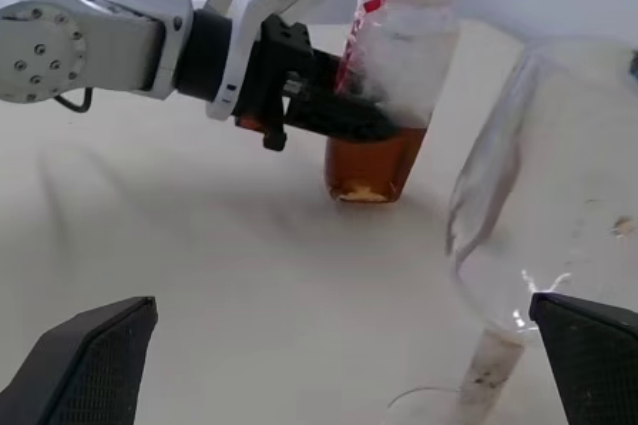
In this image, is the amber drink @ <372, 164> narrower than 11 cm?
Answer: yes
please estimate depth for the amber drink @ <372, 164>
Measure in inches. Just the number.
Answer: 15.3
